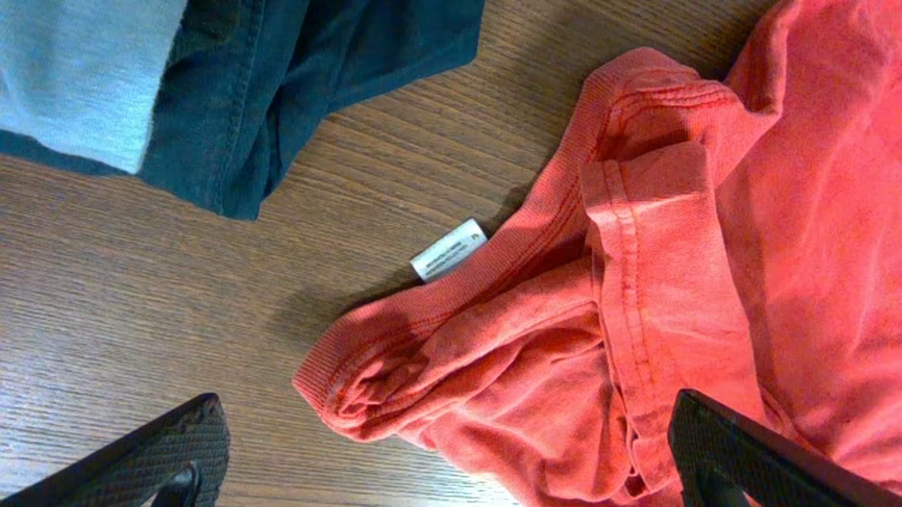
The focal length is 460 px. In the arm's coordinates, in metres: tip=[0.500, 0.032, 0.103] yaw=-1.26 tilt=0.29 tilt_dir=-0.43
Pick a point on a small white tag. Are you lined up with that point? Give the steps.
Small white tag: at (453, 248)
Spot straight below the gripper: (402, 272)
Error right in the picture ≈ 0.022 m
Error up in the picture ≈ 0.010 m
Picture right, in the arm's axes = (cos(yaw), sin(yaw)) = (cos(-1.26), sin(-1.26)) = (0.306, -0.952)
Picture up, in the arm's axes = (-sin(yaw), cos(yaw)) = (0.952, 0.306)
Move = error right × picture right + error up × picture up = 0.022 × (0.306, -0.952) + 0.010 × (0.952, 0.306) = (0.016, -0.018) m
New position = tip + move = (0.500, 0.032) + (0.016, -0.018) = (0.516, 0.014) m
Distance to move = √(0.016² + (-0.018)²) = 0.024 m
Lined up (within 0.02 m)? 0.024 ≥ 0.02, so no
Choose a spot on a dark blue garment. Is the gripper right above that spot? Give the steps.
Dark blue garment: at (314, 55)
Spot straight below the gripper: (402, 272)
Error right in the picture ≈ -0.029 m
Error up in the picture ≈ 0.081 m
Picture right, in the arm's axes = (cos(yaw), sin(yaw)) = (cos(-1.26), sin(-1.26)) = (0.306, -0.952)
Picture up, in the arm's axes = (-sin(yaw), cos(yaw)) = (0.952, 0.306)
Move = error right × picture right + error up × picture up = -0.029 × (0.306, -0.952) + 0.081 × (0.952, 0.306) = (0.068, 0.052) m
New position = tip + move = (0.500, 0.032) + (0.068, 0.052) = (0.568, 0.084) m
Distance to move = √(0.068² + 0.052²) = 0.086 m
Lined up (within 0.02 m)? 0.086 ≥ 0.02, so no
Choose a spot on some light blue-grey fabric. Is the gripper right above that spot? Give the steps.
Light blue-grey fabric: at (82, 47)
Spot straight below the gripper: (402, 272)
Error right in the picture ≈ -0.074 m
Error up in the picture ≈ 0.074 m
Picture right, in the arm's axes = (cos(yaw), sin(yaw)) = (cos(-1.26), sin(-1.26)) = (0.306, -0.952)
Picture up, in the arm's axes = (-sin(yaw), cos(yaw)) = (0.952, 0.306)
Move = error right × picture right + error up × picture up = -0.074 × (0.306, -0.952) + 0.074 × (0.952, 0.306) = (0.048, 0.093) m
New position = tip + move = (0.500, 0.032) + (0.048, 0.093) = (0.548, 0.125) m
Distance to move = √(0.048² + 0.093²) = 0.105 m
Lined up (within 0.02 m)? 0.105 ≥ 0.02, so no
